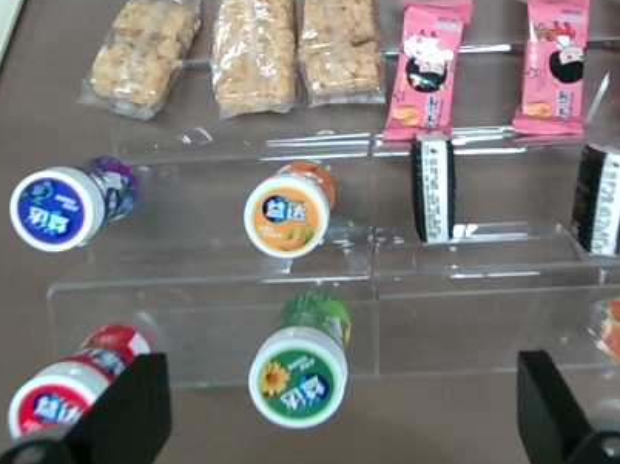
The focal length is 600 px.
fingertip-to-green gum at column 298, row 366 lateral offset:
4.1 cm to the left
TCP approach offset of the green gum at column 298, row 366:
17.0 cm
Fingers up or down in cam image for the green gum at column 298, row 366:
Down
